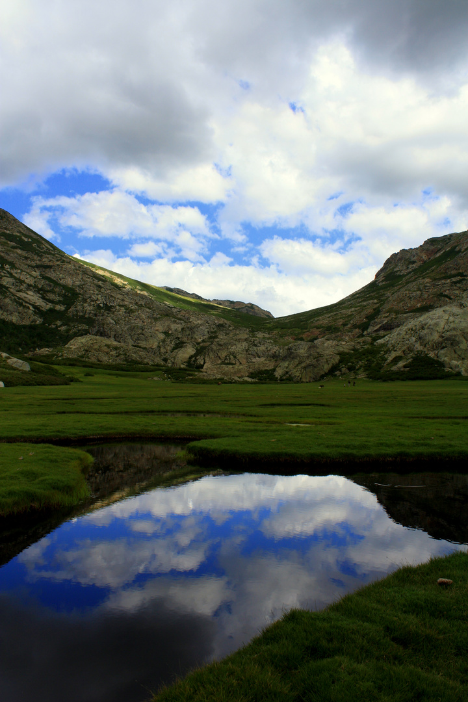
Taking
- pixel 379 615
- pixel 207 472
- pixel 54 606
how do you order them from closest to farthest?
pixel 379 615
pixel 54 606
pixel 207 472

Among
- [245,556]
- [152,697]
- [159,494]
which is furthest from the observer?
[159,494]

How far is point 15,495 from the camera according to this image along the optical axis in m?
19.2

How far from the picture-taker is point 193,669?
9.06m

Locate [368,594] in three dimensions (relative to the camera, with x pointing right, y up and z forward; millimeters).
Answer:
(4180, -7545, 11445)

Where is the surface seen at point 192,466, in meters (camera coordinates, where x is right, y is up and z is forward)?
(-3.49, -9.60, 30.73)

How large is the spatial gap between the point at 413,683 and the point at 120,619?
8.19m

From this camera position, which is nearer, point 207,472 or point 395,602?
point 395,602

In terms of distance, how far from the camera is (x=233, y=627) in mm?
10859

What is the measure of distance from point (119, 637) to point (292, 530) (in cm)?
1006

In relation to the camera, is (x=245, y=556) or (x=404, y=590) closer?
(x=404, y=590)

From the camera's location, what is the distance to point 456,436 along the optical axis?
121 feet

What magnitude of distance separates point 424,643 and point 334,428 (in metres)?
34.5

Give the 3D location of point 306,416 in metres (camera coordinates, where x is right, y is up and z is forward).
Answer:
(10.81, -9.74, 55.06)

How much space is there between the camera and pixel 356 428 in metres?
42.8

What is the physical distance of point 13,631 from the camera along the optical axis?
10.7 metres

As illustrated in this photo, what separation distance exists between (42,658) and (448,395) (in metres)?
83.0

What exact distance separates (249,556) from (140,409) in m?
48.9

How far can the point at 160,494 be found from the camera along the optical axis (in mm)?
23406

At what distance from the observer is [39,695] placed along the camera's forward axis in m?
8.55

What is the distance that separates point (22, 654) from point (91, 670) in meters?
2.11

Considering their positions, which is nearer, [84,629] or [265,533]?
[84,629]

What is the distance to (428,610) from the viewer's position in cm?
1017
